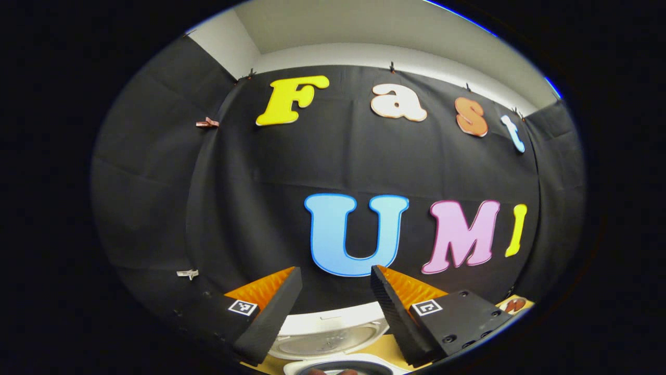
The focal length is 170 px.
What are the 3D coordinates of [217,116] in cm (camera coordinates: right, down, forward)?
(-55.6, -39.7, 57.6)

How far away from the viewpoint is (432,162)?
49.8 centimetres

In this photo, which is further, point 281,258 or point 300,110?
point 300,110

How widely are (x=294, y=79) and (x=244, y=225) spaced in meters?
0.764

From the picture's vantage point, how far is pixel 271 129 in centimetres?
56.9

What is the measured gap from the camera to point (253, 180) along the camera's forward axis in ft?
1.731

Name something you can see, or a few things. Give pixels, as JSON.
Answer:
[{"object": "rice cooker", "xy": [333, 346]}]

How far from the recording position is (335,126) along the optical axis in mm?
551

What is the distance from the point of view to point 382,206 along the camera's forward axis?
18.94 inches

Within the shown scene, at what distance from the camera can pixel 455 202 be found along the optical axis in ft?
1.506

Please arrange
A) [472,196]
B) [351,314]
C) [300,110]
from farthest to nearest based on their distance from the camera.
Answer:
[300,110] > [472,196] > [351,314]

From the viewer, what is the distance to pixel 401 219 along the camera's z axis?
1.538 feet

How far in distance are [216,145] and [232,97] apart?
337mm

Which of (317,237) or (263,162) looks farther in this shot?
(263,162)

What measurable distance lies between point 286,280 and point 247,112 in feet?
2.516

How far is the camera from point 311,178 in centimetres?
51.4

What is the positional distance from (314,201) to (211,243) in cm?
43.7

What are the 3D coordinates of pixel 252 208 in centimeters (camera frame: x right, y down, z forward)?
(-26.9, 6.6, 50.1)
